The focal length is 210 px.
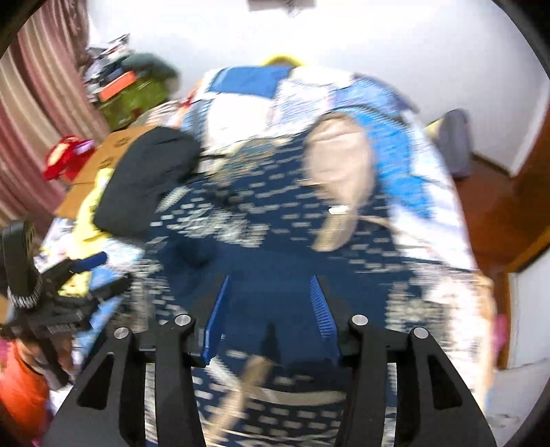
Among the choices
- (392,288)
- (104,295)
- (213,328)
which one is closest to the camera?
(213,328)

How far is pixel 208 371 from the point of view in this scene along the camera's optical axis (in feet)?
0.570

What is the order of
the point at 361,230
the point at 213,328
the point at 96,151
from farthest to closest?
the point at 96,151 > the point at 361,230 > the point at 213,328

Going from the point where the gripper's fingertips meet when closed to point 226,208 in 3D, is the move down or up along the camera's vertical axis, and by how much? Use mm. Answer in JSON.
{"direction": "up", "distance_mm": 66}

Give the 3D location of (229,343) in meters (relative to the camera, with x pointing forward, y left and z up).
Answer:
(0.198, 0.041, -0.121)

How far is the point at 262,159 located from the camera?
385 mm

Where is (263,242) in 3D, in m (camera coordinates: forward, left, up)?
(0.279, 0.006, -0.019)

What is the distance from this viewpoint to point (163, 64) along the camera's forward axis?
1.066 m

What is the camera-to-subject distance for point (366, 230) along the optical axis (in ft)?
0.930

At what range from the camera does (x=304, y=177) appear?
31.4 cm

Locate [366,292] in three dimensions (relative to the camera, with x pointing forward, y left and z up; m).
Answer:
(0.240, -0.124, -0.081)

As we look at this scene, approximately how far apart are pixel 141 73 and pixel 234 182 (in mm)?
1538

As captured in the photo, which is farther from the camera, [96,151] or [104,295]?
[96,151]

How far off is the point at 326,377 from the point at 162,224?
11.89 inches

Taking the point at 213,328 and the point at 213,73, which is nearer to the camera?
the point at 213,328

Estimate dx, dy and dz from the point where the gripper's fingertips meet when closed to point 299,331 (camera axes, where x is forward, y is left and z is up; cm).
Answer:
(8.3, -3.4, -7.7)

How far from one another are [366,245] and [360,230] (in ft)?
0.079

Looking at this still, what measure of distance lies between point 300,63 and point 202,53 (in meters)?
0.704

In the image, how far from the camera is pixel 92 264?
210 millimetres

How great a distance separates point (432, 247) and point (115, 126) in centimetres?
198.9

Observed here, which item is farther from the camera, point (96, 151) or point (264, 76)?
point (96, 151)

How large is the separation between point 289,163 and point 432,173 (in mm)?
373

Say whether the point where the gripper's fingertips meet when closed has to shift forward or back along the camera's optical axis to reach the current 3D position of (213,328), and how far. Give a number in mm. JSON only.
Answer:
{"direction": "back", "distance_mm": 51}

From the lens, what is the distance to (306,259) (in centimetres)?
26.4

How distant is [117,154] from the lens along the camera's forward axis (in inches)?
26.01

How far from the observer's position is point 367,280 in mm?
248

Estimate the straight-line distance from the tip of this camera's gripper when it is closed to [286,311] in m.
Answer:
0.114
